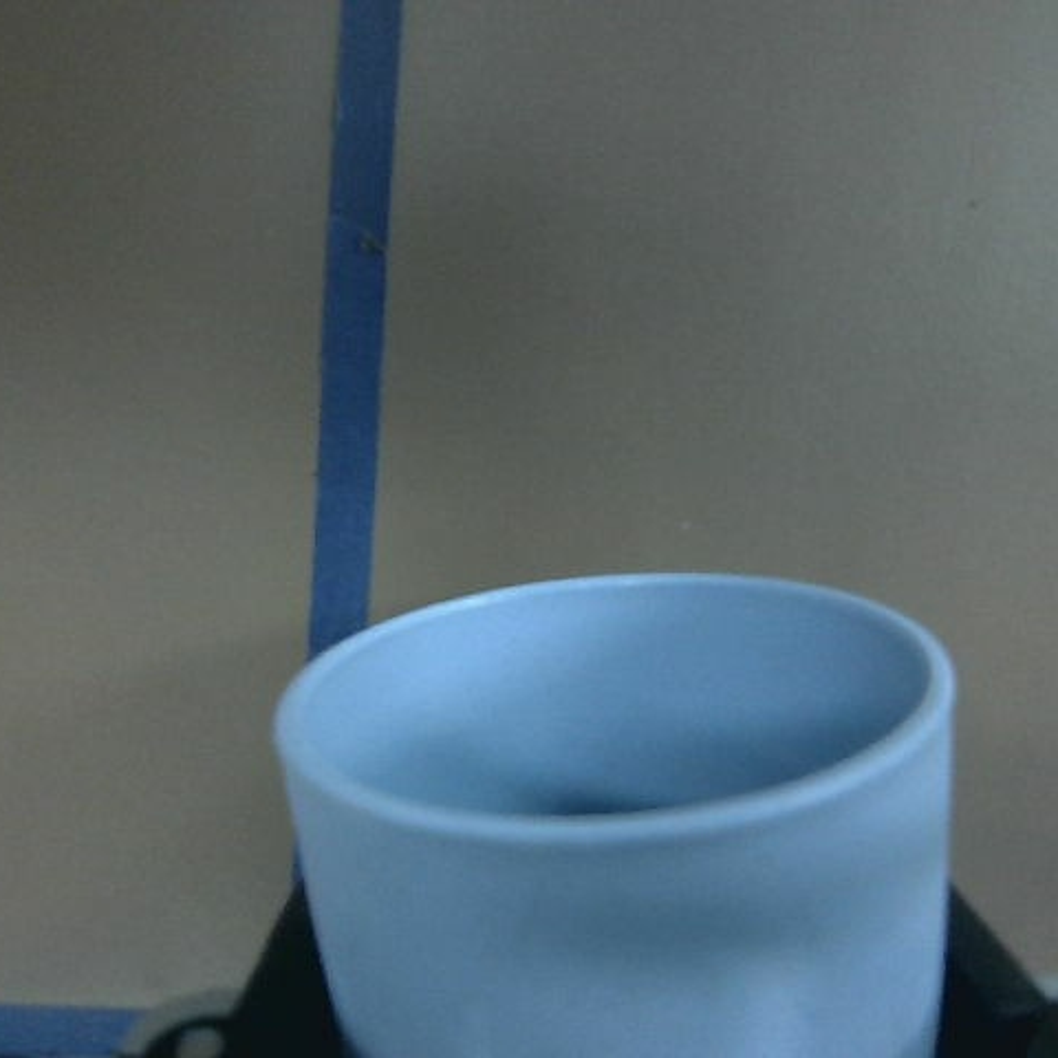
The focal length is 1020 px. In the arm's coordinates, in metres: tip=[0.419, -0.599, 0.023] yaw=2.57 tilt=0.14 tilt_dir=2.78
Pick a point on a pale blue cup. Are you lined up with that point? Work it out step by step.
Pale blue cup: at (682, 847)
Going straight down, the gripper lands at: (578, 823)
Error right in the image ≈ -0.003 m
Error up in the image ≈ 0.028 m (measured in the arm's xy plane; from this camera angle, the point appears below the landing spot)
Image right, in the arm's axes = (cos(yaw), sin(yaw)) = (cos(2.57), sin(2.57)) = (-0.841, 0.541)
Image up, in the arm's axes = (-sin(yaw), cos(yaw)) = (-0.541, -0.841)
Move = error right × image right + error up × image up = -0.003 × (-0.841, 0.541) + 0.028 × (-0.541, -0.841) = (-0.013, -0.025) m
Goal = tip + move = (0.419, -0.599) + (-0.013, -0.025) = (0.406, -0.624) m
Length of the move = √((-0.013)² + (-0.025)²) = 0.028 m
Lined up (within 0.02 m)? 0.028 ≥ 0.02, so no
